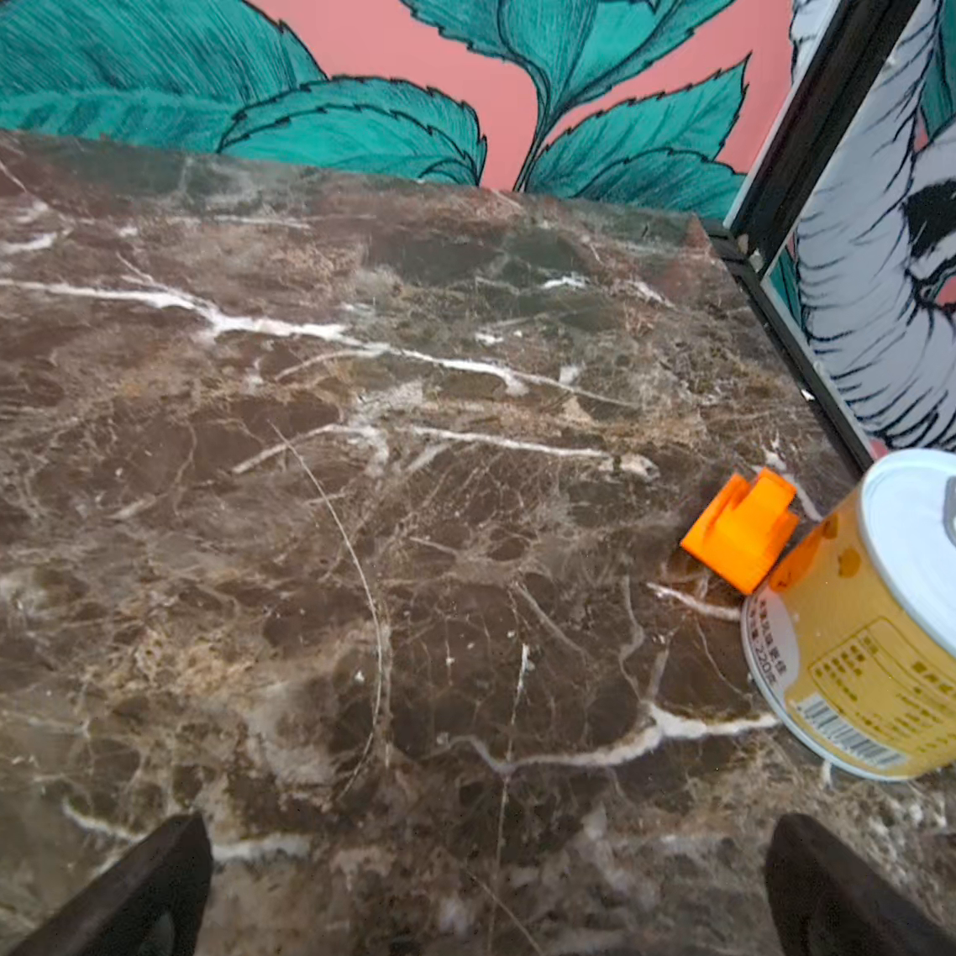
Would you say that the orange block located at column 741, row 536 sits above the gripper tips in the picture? Yep
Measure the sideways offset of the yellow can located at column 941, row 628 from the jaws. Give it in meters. Right: 0.111 meters
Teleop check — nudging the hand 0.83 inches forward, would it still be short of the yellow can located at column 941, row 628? Yep
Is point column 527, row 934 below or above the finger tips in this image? Below
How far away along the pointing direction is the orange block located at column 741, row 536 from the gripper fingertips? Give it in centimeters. 11.2 centimeters
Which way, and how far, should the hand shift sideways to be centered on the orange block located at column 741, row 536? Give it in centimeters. Right: 9.2 centimeters
